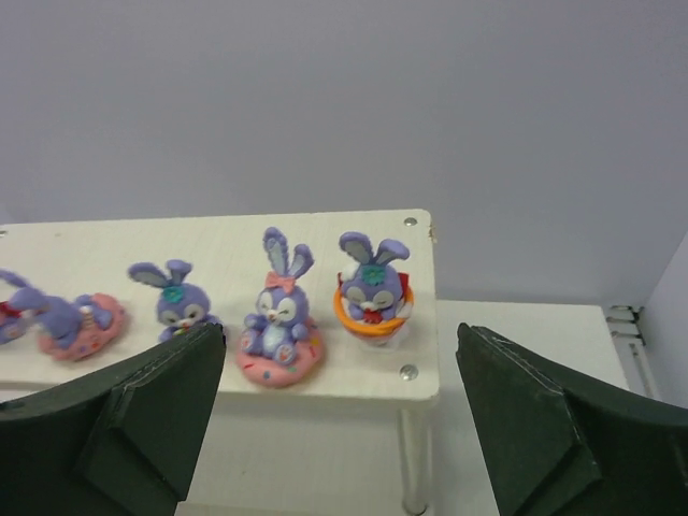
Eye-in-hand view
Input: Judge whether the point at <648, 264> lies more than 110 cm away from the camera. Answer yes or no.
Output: no
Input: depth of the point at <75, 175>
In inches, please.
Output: around 28.6 in
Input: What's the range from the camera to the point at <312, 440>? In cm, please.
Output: around 54.3 cm
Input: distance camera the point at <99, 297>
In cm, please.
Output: around 34.2 cm
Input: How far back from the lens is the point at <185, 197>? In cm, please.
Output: around 71.9 cm
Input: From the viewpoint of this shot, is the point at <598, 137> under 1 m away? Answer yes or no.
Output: yes
